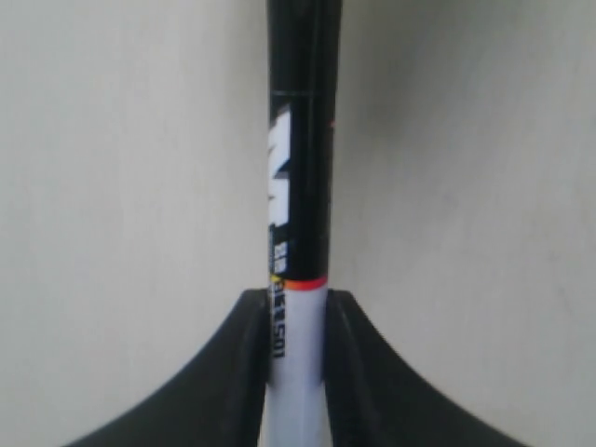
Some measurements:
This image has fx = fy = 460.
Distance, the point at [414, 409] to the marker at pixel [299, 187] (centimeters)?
4.2
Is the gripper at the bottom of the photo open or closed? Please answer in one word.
Closed
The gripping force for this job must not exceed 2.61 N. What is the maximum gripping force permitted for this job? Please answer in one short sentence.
The maximum permitted gripping force is 2.61 N.
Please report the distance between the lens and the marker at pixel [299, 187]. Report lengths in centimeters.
8.8
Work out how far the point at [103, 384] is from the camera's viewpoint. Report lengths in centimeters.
20.8
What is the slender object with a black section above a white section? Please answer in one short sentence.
It appears to be a marker.
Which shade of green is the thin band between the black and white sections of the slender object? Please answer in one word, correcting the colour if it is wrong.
Red
